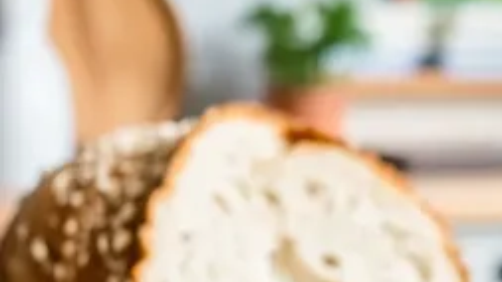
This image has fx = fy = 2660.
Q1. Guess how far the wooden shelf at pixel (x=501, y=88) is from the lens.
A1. 356.6 cm.

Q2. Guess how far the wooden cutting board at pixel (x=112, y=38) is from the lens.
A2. 340.6 cm.

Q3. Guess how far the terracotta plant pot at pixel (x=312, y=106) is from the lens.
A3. 338.2 cm.

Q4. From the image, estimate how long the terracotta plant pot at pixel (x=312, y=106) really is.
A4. 9.8 cm.

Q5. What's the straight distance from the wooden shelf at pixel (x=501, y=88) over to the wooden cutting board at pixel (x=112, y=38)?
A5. 53.4 cm.

